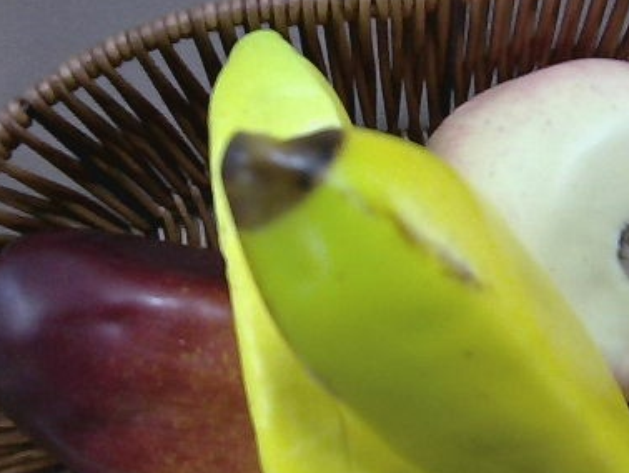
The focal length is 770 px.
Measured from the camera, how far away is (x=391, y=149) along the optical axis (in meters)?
0.114

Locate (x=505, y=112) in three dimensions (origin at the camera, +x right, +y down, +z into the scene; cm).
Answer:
(4.1, -2.7, 16.4)

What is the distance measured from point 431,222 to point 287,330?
27 millimetres

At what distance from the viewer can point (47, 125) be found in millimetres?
190

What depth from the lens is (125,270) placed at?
0.583 ft

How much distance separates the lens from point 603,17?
7.54 inches

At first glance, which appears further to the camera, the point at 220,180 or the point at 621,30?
the point at 621,30

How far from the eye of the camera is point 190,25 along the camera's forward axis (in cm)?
18.3

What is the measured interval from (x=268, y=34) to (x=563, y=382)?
9.0cm

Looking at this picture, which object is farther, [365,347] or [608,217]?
[608,217]

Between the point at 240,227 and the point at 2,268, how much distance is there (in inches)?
3.76

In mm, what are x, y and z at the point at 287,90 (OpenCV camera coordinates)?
(-5, -25, 133)

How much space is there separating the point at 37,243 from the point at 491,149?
107mm

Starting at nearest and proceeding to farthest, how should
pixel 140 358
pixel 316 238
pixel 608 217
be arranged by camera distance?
pixel 316 238 → pixel 608 217 → pixel 140 358

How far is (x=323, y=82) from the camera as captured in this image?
0.137 m

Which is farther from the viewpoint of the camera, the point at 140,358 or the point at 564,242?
the point at 140,358

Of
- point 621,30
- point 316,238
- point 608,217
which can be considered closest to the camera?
point 316,238

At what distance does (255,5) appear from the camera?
18.2 cm

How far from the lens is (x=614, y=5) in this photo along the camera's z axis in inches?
7.39

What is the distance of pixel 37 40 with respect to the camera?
0.757 feet

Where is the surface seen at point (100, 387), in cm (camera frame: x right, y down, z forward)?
(-4.7, 3.3, 17.2)

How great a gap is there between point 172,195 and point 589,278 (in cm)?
11.9
